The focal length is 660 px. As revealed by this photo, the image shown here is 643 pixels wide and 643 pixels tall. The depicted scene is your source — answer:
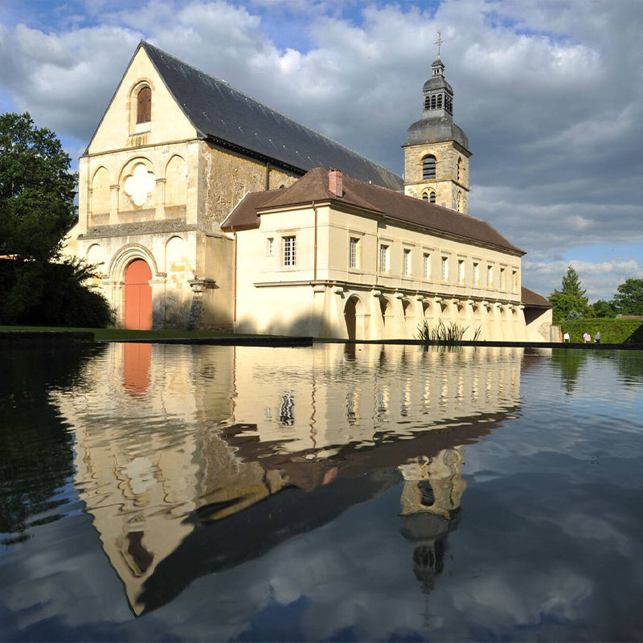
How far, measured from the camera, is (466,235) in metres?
47.6

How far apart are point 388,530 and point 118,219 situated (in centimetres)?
4000

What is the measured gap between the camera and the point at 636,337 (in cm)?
3481

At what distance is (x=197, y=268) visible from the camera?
36188 millimetres

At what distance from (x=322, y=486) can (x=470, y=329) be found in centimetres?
4602

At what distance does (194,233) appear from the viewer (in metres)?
36.3

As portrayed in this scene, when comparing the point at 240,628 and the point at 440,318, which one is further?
the point at 440,318

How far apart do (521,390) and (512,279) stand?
162ft

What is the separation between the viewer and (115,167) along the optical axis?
39.9 metres

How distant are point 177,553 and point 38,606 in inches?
20.1

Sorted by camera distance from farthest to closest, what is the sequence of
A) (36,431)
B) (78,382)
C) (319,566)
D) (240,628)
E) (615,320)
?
(615,320)
(78,382)
(36,431)
(319,566)
(240,628)

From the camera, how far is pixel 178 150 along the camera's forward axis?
122 ft

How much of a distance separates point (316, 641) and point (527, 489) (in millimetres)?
1877

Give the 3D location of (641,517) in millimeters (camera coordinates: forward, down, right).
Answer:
(2936, 875, 1432)

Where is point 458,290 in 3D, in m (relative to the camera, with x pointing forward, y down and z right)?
(46.44, -2.19, 9.70)

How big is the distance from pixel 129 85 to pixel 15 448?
127 feet

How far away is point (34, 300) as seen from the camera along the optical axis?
24578 mm

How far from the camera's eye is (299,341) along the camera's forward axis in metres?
24.9

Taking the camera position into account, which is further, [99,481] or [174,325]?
[174,325]

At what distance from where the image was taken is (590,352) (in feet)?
70.7

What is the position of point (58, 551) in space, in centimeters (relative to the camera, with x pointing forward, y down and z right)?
(244, 86, -98)

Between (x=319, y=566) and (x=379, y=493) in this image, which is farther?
(x=379, y=493)

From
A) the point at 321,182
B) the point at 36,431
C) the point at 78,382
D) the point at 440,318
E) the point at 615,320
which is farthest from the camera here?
the point at 615,320
